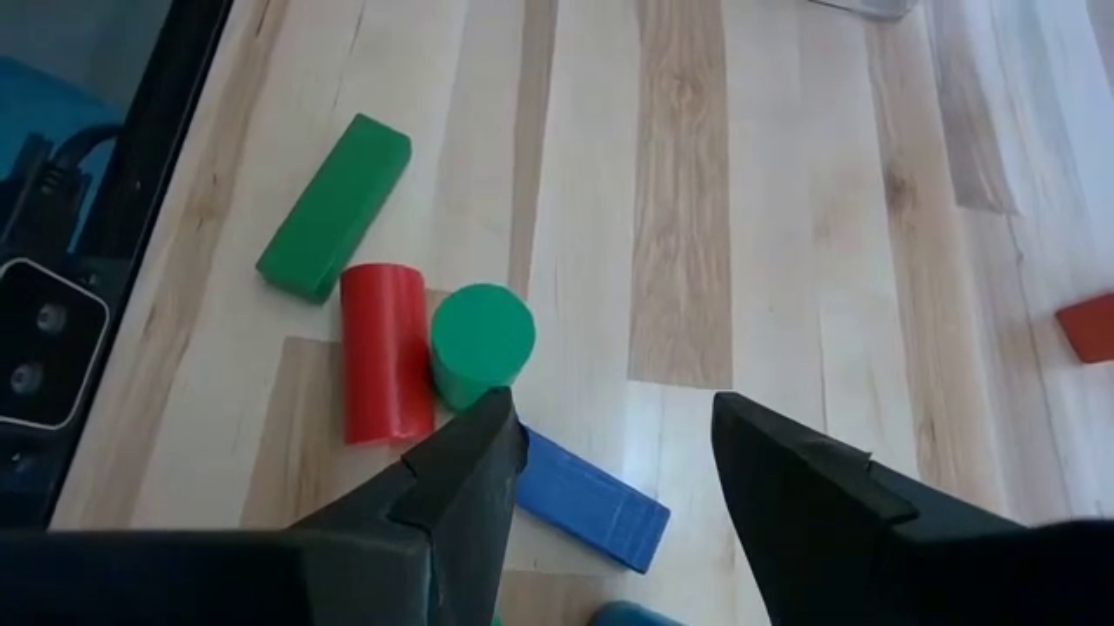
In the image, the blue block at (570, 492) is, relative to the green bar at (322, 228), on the right.
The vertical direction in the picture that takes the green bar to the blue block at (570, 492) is down.
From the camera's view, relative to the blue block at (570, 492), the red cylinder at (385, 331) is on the left.
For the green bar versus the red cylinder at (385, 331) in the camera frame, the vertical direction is up.
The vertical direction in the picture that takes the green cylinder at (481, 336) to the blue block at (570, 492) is down.
